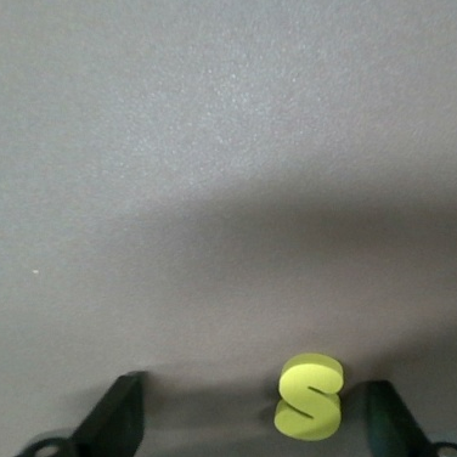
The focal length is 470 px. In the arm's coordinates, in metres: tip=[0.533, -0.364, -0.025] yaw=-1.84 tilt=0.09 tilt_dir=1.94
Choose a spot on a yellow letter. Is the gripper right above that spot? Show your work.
Yellow letter: pixel (311, 376)
Where the gripper would land: (254, 392)
Offset right in the picture ≈ 0.020 m
Offset up in the picture ≈ 0.016 m
Picture right, in the arm's axes = (cos(yaw), sin(yaw)) = (cos(-1.84), sin(-1.84)) = (-0.266, -0.964)
Picture up, in the arm's axes = (-sin(yaw), cos(yaw)) = (0.964, -0.266)
Move = offset right · picture right + offset up · picture up = 0.020 · (-0.266, -0.964) + 0.016 · (0.964, -0.266) = (0.010, -0.024) m
Target = tip + move = (0.533, -0.364) + (0.010, -0.024) = (0.543, -0.388) m
Distance to move = √(0.010² + (-0.024)²) = 0.026 m
Lined up (within 0.02 m)? 0.026 ≥ 0.02, so no
